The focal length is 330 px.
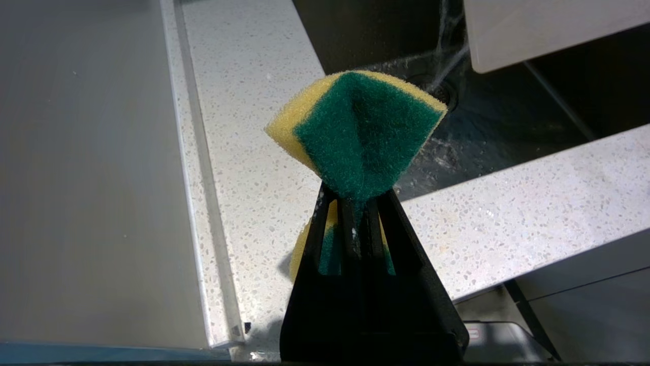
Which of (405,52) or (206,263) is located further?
(405,52)

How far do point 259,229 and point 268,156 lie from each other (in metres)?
0.082

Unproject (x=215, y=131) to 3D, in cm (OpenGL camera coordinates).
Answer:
(-12.1, 6.2, -36.9)

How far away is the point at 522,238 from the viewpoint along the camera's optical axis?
31.3cm

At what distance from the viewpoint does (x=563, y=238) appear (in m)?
0.313

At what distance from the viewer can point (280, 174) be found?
0.345 meters

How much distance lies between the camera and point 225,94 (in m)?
0.394

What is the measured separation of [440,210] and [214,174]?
0.232m

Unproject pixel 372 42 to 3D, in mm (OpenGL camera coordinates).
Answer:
(97, 290, -664)

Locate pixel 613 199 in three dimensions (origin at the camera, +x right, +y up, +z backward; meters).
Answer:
(0.292, -0.012, -0.332)

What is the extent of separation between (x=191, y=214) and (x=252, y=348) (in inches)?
4.74

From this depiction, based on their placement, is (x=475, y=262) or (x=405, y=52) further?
(x=405, y=52)

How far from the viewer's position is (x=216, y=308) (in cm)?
24.6

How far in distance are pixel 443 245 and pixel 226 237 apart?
8.01 inches

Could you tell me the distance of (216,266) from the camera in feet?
0.859

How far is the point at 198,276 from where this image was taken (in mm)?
255

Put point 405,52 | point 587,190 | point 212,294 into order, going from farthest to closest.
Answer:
point 405,52, point 587,190, point 212,294

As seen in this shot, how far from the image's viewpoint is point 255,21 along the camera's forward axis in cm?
46.1

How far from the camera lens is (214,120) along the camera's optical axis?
0.375m

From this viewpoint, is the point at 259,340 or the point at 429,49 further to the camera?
the point at 429,49

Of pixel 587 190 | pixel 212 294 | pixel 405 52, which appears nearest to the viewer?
pixel 212 294

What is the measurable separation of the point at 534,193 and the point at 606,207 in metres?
0.069

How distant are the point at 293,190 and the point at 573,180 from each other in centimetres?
29.0
